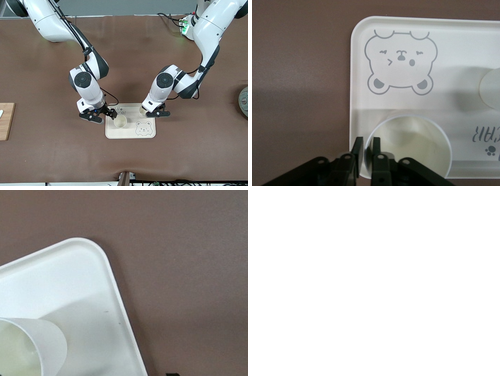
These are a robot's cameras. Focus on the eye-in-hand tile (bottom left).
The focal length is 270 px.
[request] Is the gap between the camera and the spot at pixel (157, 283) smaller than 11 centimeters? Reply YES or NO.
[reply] NO.
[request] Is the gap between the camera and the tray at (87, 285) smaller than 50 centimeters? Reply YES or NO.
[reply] YES.
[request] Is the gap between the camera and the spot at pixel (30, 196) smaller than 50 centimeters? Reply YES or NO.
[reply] YES.
